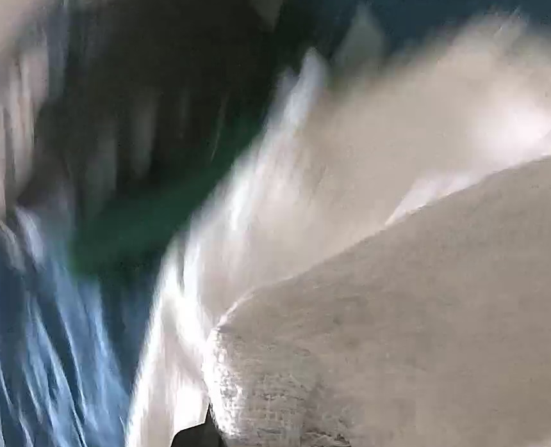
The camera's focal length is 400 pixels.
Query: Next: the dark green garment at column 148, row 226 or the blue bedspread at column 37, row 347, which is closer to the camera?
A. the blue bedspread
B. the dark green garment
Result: B.
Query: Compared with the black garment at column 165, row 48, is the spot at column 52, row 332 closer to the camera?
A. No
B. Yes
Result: A.
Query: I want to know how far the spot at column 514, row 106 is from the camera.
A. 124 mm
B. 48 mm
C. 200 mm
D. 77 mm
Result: C.
